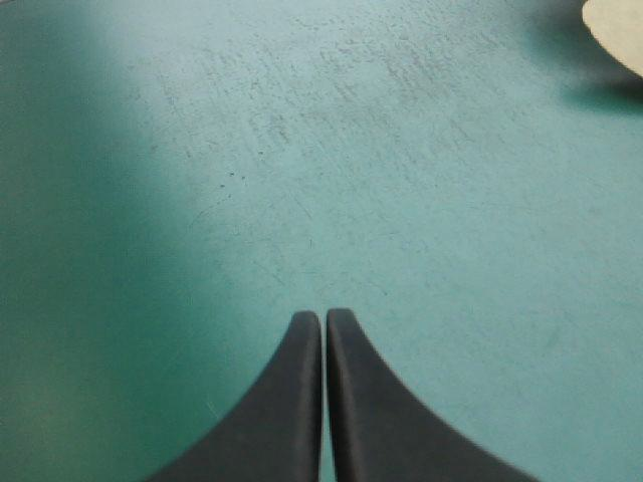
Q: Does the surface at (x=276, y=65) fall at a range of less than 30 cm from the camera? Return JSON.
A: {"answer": false}
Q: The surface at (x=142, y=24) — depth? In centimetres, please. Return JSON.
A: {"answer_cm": 50.0}
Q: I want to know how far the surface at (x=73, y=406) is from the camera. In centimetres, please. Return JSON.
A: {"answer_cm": 25.7}
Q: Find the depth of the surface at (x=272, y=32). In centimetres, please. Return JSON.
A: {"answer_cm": 47.8}
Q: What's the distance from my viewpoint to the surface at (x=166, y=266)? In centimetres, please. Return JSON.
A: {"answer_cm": 31.0}
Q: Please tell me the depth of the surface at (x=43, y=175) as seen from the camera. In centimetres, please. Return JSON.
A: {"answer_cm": 36.7}
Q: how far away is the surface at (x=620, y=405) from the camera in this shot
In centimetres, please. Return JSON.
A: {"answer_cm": 24.2}
